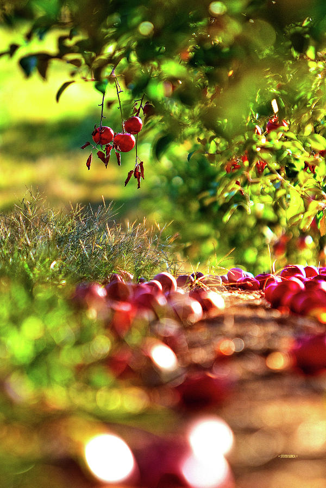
nearest to cam (the fallen red apple at <204, 390>|the green leaf at <310, 214>): the fallen red apple
nearest to cam (point <110, 404>|point <157, 305>): point <110, 404>
nearest to cam (point <290, 287>|point <273, 419>): point <273, 419>
true distance the fallen red apple at <204, 390> to the green leaf at <310, 214>: 0.8 metres
